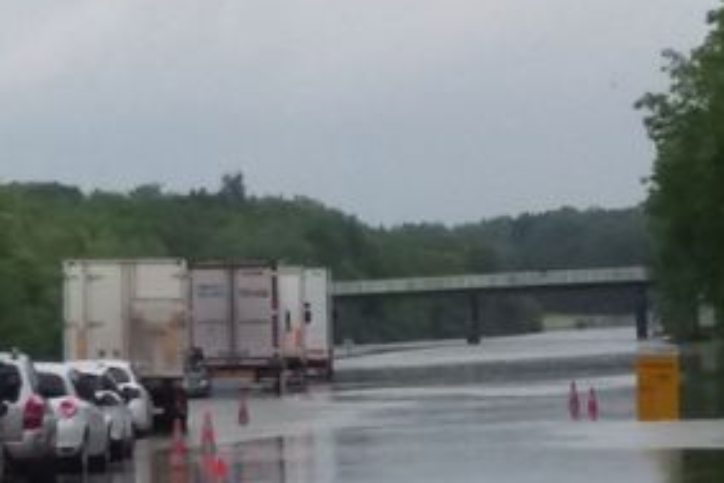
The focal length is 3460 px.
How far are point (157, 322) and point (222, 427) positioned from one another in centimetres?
730

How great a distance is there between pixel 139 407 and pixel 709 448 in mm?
14349

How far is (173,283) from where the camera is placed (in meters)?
70.2

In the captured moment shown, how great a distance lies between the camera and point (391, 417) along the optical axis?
2528 inches

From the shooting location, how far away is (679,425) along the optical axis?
54717mm

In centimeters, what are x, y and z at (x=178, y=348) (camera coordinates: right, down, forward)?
(-362, 210, 6823)

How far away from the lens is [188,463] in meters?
47.1

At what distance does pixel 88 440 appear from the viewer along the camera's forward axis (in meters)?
44.2

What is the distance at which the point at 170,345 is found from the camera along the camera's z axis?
68.4 m

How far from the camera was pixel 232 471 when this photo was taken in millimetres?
42658

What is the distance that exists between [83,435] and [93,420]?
1.32 metres

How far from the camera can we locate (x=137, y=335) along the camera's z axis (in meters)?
68.8

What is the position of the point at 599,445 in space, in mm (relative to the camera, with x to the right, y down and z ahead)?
(3211, 2760, 46713)

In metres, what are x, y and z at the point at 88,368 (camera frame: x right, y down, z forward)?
(-3.92, 1.82, 49.70)

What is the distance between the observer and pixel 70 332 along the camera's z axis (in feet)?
226
